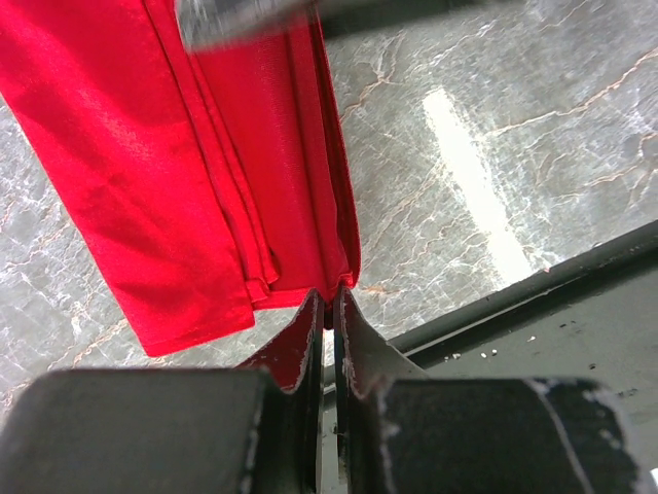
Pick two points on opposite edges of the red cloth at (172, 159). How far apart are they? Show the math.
Physical size ≈ 13.8 cm
Endpoints: (53, 183), (338, 126)
Apparent size = √((338 − 53)² + (183 − 126)²) = 291 px
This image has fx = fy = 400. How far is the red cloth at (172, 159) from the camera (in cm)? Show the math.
Depth = focal length × physical size ÷ apparent size = 400 × 13.8 ÷ 291 = 19.0 cm
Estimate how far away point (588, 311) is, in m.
0.201
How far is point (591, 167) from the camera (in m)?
0.181
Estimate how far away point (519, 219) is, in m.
0.190
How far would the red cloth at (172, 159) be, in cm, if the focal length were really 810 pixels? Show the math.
Depth = focal length × physical size ÷ apparent size = 810 × 13.8 ÷ 291 = 38.4 cm
